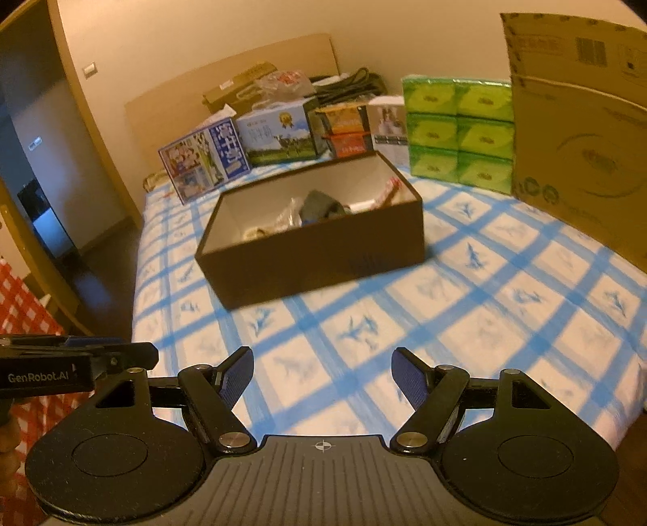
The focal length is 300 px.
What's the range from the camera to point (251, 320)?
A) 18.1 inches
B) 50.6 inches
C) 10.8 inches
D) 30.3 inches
A
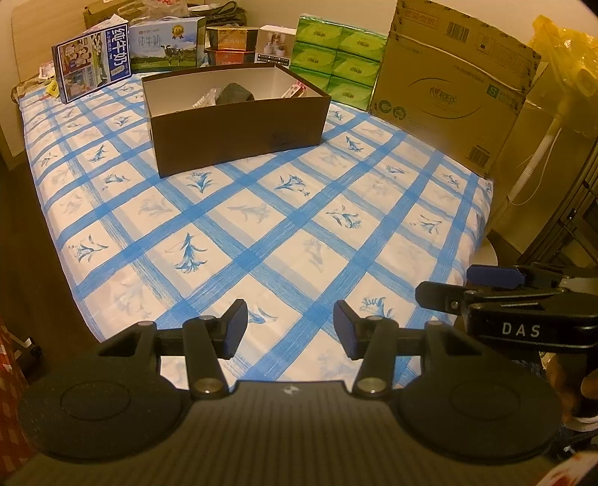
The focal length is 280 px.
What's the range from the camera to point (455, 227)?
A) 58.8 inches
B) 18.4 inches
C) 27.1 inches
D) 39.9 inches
B
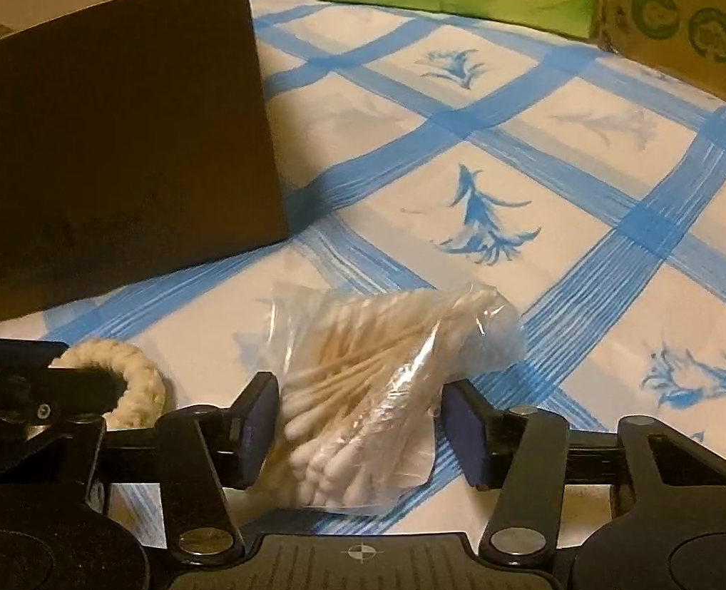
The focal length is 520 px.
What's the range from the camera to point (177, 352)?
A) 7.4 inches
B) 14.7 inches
A
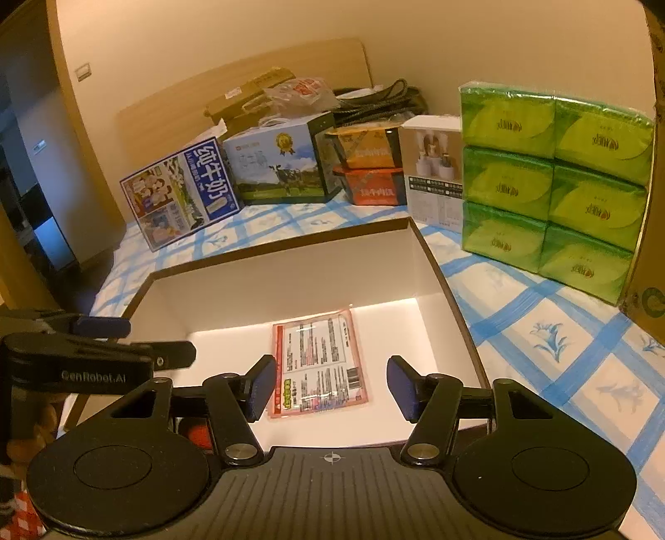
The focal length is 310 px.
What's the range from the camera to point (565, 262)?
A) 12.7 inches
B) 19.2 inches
A
